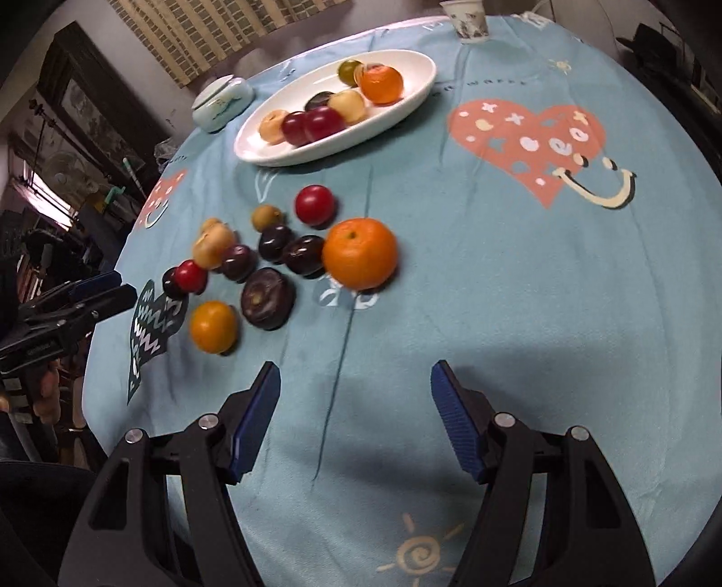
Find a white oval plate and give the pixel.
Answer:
(417,83)

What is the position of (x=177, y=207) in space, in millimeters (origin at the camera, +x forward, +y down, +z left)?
(340, -133, 273)

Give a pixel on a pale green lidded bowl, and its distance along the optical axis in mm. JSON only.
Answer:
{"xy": [221, 102], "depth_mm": 381}

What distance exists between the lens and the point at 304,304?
0.603 feet

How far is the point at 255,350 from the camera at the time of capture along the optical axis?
0.599 feet

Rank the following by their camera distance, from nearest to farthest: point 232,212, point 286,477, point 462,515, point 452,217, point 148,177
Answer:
point 462,515 < point 286,477 < point 452,217 < point 232,212 < point 148,177

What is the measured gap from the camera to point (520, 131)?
17.2cm

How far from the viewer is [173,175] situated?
1.355ft

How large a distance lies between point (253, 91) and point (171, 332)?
50.8 centimetres

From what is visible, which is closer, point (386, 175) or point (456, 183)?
point (456, 183)

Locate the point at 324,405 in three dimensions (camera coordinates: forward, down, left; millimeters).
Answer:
(149, 63, 19)

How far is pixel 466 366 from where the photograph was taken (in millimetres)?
131

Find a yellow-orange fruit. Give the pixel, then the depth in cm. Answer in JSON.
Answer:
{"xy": [213, 325], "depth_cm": 17.2}

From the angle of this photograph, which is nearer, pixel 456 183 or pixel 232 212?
pixel 456 183

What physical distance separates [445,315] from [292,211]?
0.153 metres

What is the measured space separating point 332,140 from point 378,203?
67 millimetres

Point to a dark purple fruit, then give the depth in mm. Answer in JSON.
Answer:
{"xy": [268, 297], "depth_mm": 176}

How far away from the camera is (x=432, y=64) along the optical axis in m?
0.207

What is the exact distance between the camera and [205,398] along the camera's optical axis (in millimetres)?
182

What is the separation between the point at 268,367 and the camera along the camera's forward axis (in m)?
0.108

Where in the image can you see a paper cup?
(469, 20)

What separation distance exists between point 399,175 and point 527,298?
12.9 centimetres
